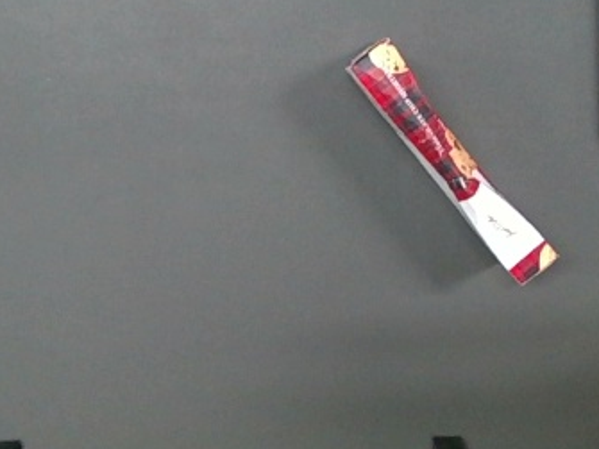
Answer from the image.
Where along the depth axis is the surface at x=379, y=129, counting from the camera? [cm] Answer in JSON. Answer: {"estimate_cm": 65.3}
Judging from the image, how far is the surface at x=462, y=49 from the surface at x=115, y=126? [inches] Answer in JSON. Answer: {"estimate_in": 13.0}
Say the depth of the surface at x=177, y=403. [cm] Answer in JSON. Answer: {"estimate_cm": 69.2}
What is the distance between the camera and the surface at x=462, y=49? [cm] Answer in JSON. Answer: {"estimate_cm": 64.1}
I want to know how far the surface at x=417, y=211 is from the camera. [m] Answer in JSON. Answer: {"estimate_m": 0.665}
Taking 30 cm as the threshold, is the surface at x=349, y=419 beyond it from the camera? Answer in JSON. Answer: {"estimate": true}
